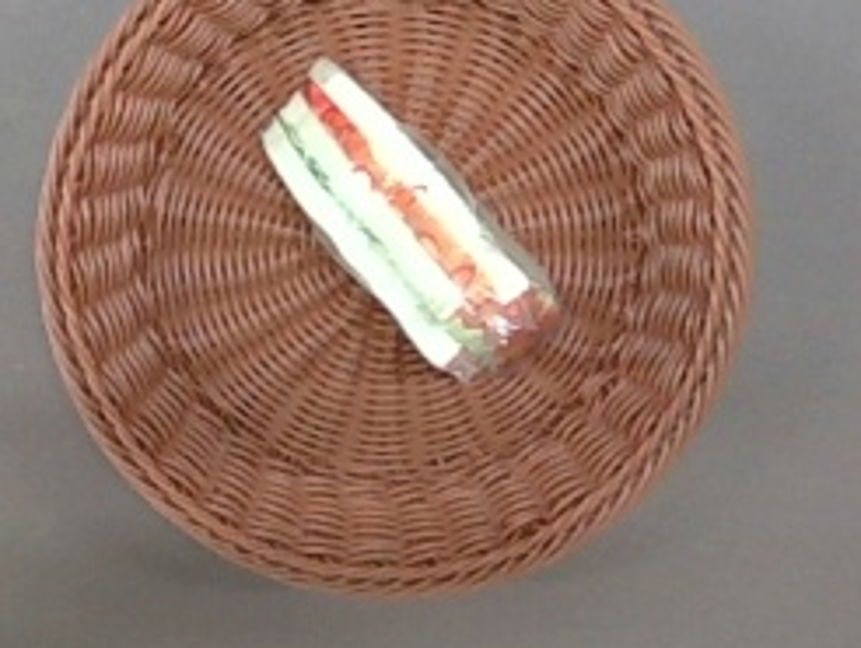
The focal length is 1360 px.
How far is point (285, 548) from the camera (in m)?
0.59
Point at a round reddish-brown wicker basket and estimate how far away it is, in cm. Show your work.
Position in the image: (246, 383)
Endpoints: (40, 239), (747, 239)
Size in the image = 747 − 40 = 707 px
Physical size ≈ 28.9 cm
Depth = focal length × physical size / size in the image = 1360 × 28.9 / 707 = 55.6 cm
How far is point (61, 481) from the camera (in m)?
0.64
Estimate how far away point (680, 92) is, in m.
0.54
